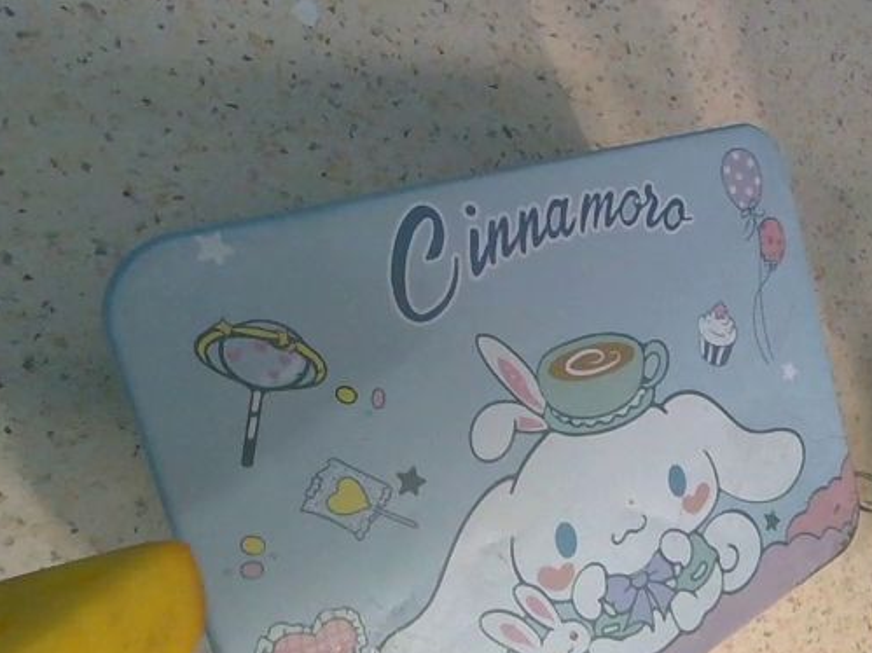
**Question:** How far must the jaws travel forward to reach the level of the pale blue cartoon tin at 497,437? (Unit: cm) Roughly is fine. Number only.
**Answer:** 5

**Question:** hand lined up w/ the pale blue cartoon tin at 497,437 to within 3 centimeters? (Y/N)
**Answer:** Y

